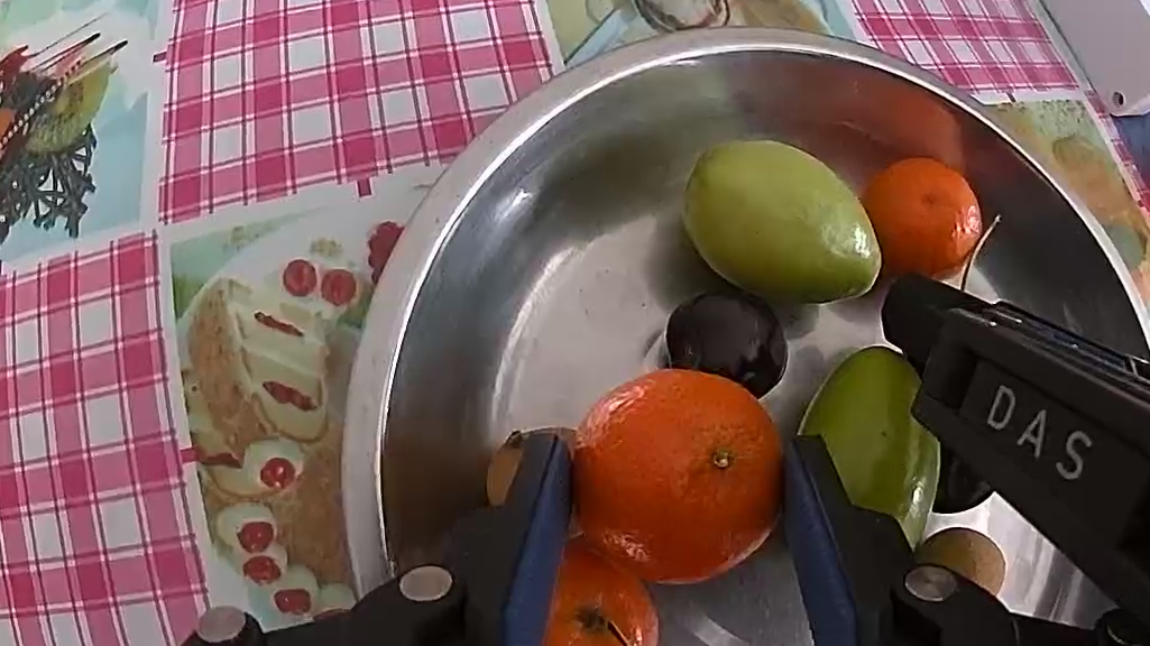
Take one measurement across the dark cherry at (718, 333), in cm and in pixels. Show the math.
Actual span ≈ 3.1 cm
Endpoints: (669, 316), (787, 359)
Span in the image = √((787 - 669)² + (359 - 316)²) = 126 px
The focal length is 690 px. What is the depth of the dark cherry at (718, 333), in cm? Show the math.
Distance = focal length × actual span / span in the image = 690 × 3.1 / 126 = 17.0 cm
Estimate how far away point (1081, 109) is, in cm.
27.5
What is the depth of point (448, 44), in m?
0.20
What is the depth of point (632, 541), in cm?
11.0
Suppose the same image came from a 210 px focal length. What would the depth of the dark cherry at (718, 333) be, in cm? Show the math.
Distance = focal length × actual span / span in the image = 210 × 3.1 / 126 = 5.2 cm
